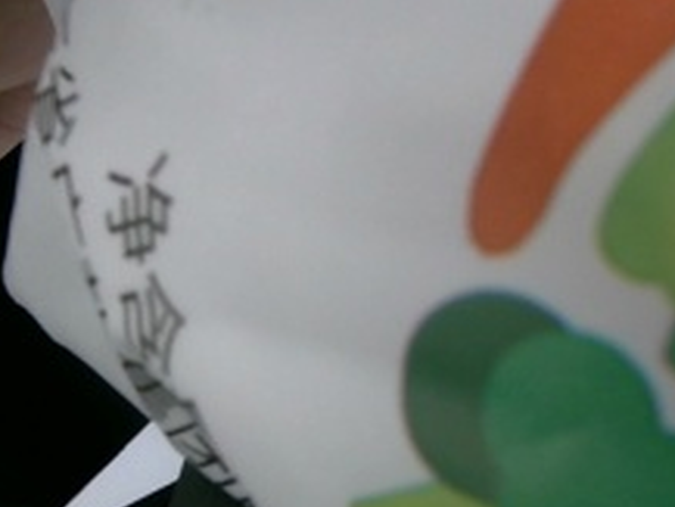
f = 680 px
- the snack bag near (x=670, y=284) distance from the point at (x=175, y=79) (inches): 1.9
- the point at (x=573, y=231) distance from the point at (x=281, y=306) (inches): 1.0
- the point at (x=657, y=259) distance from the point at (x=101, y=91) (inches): 2.2
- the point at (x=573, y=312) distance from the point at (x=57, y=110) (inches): 2.2
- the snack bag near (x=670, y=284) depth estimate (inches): 1.6
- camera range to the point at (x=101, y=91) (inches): 2.8
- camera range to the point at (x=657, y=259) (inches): 1.6
